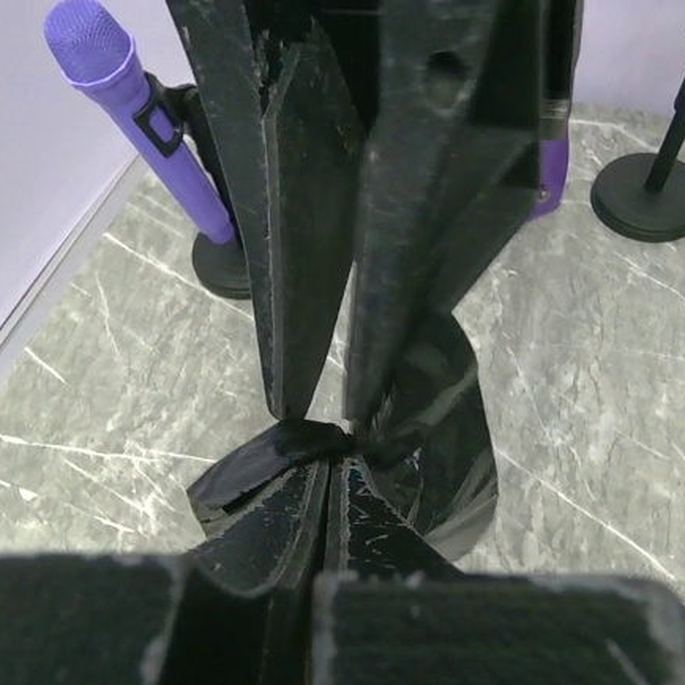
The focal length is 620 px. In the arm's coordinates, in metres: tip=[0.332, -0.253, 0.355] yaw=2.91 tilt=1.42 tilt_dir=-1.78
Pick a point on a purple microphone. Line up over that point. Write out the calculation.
Purple microphone: at (95, 54)
Spot straight below the gripper: (406, 648)
Error right in the image ≈ -0.167 m
Error up in the image ≈ 0.295 m
Image right, in the arm's axes = (cos(yaw), sin(yaw)) = (cos(2.91), sin(2.91)) = (-0.973, 0.230)
Image up, in the arm's axes = (-sin(yaw), cos(yaw)) = (-0.230, -0.973)
Move = error right · image right + error up · image up = -0.167 · (-0.973, 0.230) + 0.295 · (-0.230, -0.973) = (0.095, -0.325) m
Target = tip + move = (0.332, -0.253) + (0.095, -0.325) = (0.427, -0.578) m
Distance to move = √(0.095² + (-0.325)²) = 0.339 m
Lined up before the move (within 0.02 m)? 0.339 ≥ 0.02, so no
